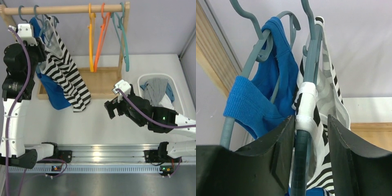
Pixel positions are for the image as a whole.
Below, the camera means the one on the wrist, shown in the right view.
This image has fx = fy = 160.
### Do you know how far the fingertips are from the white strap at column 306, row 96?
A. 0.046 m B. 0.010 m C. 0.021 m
C

